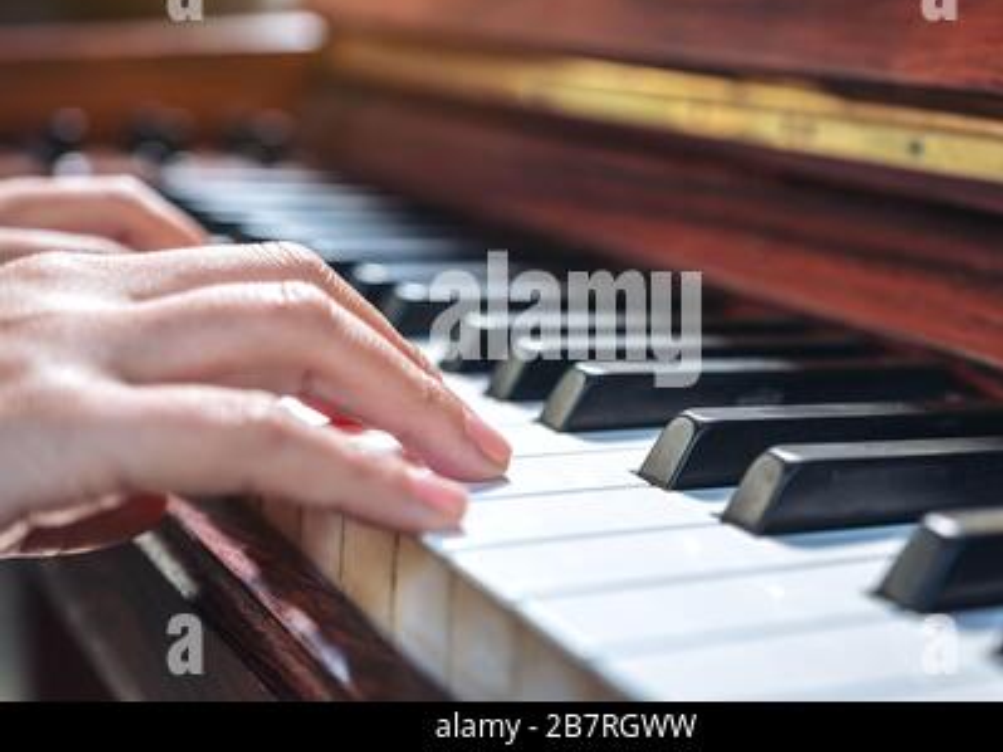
<question>What's the spatial distance between the black piano key at pixel (823, 423) and the spot at pixel (51, 282)? Answer in a sentence.</question>
<answer>The distance from the black piano key at pixel (823, 423) to the spot at pixel (51, 282) is 13.3 cm.</answer>
<question>Camera distance of the black piano key at pixel (823, 423)? Answer in a sentence.</question>
<answer>In camera coordinates, the black piano key at pixel (823, 423) has a depth of 42.1 cm.</answer>
<question>Depth to the spot at pixel (197, 305), please. Answer in a sentence.</question>
<answer>The spot at pixel (197, 305) is at a depth of 39.5 cm.</answer>
<question>Looking at this photo, is the spot at pixel (961, 104) or the spot at pixel (51, 282) farther from where the picture was taken? Answer in a sentence.</question>
<answer>From the camera's viewpoint, the farther of the spot at pixel (961, 104) and the spot at pixel (51, 282) is the spot at pixel (961, 104).</answer>
